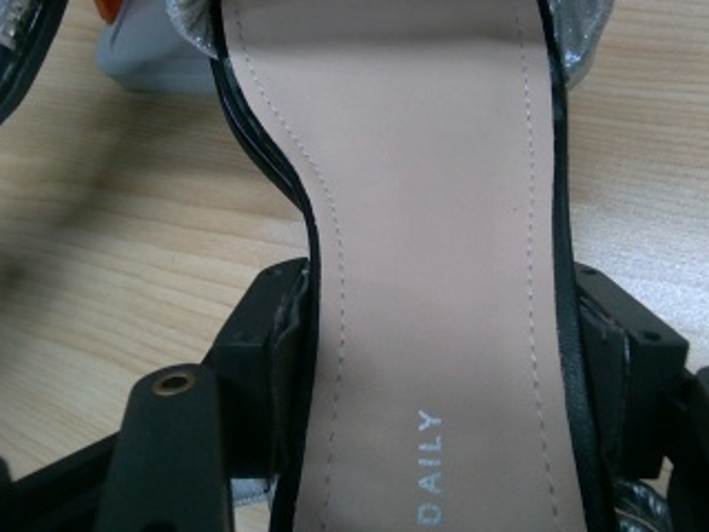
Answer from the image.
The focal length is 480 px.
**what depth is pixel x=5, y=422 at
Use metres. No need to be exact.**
Around 0.23m.

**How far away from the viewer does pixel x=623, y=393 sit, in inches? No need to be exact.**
Maybe 3in.

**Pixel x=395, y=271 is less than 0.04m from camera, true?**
No

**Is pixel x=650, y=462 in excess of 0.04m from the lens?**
Yes

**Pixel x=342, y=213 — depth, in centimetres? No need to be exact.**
Somewhere near 8cm.

